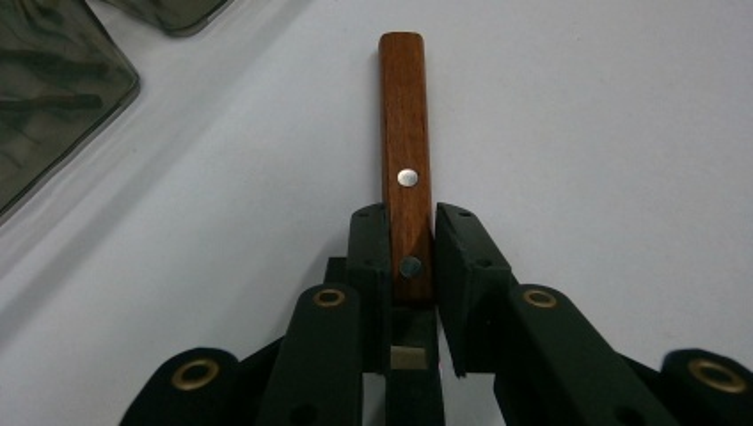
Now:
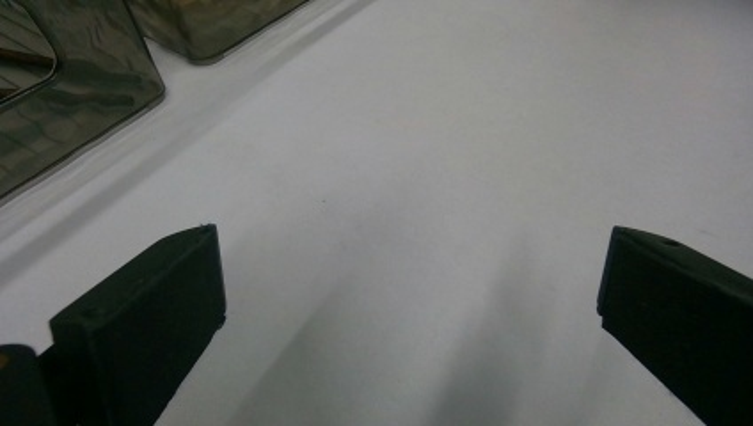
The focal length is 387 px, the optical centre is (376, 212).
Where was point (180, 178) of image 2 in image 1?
[174, 203]
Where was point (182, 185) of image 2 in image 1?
[178, 213]
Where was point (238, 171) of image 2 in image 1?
[246, 187]
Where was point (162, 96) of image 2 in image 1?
[137, 89]
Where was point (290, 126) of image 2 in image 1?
[303, 117]
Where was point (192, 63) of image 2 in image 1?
[169, 34]
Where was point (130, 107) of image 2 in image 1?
[99, 109]
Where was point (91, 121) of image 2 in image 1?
[52, 137]
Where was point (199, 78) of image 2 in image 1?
[181, 57]
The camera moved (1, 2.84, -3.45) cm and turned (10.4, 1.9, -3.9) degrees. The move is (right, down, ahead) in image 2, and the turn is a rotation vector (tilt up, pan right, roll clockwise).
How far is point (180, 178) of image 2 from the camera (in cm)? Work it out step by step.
Match in image 1: (174, 203)
Lens distortion: small
Corrected for the turn = (174, 203) rotated by (-10.4, -1.9, 3.9) degrees = (154, 260)
Parallax in y = 260 - 178 = 82 px
Pixels from centre = 260 - 212 = 48 px
Depth = (focal length * move down - pixels from centre * move ahead) / parallax = (387 * 2.84 - 48 * (-3.45)) / 82 = (1099.08 - (-165.6)) / 82 = 1264.68 / 82 = 15.4 cm
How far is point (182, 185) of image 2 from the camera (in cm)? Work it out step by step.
Match in image 1: (178, 213)
Lens distortion: small
Corrected for the turn = (178, 213) rotated by (-10.4, -1.9, 3.9) degrees = (157, 270)
Parallax in y = 270 - 185 = 85 px
Pixels from centre = 270 - 212 = 58 px
Depth = (focal length * move down - pixels from centre * move ahead) / parallax = (387 * 2.84 - 58 * (-3.45)) / 85 = (1099.08 - (-200.1)) / 85 = 1299.18 / 85 = 15.3 cm
